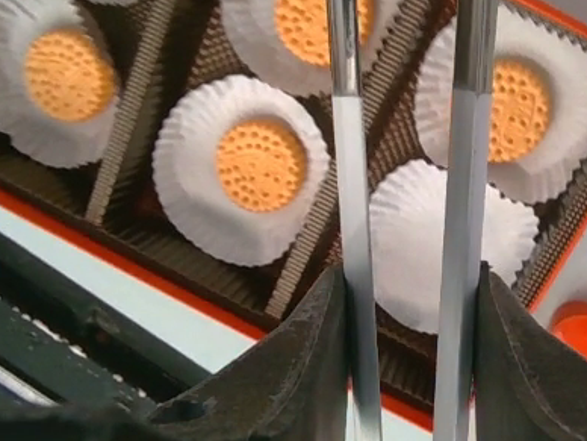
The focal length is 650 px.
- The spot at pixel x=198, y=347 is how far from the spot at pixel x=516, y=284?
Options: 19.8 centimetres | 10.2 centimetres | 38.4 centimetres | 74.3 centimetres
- 19.8 centimetres
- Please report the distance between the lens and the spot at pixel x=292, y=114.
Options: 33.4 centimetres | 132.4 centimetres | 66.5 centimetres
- 33.4 centimetres
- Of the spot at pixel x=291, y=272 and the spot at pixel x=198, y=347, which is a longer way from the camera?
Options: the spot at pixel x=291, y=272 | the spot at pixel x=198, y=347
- the spot at pixel x=198, y=347
